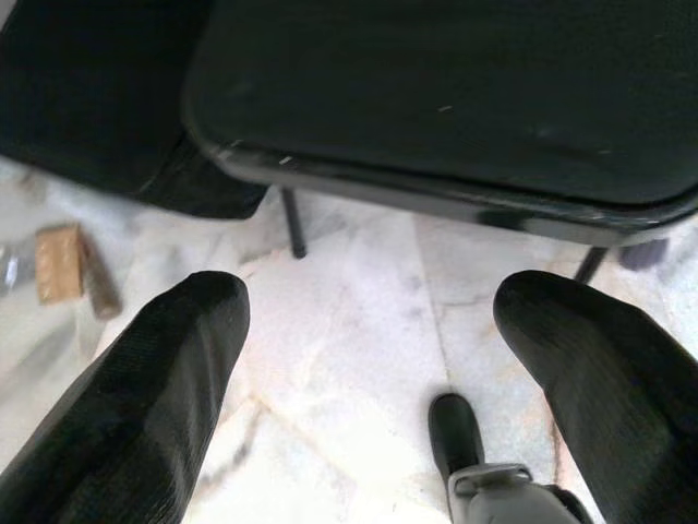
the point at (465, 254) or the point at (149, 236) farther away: point at (149, 236)
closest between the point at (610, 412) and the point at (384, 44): point at (610, 412)
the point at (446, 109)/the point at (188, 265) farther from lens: point at (188, 265)
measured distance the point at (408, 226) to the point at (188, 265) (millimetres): 396
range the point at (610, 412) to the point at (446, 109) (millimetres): 251
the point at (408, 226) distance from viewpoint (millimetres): 705
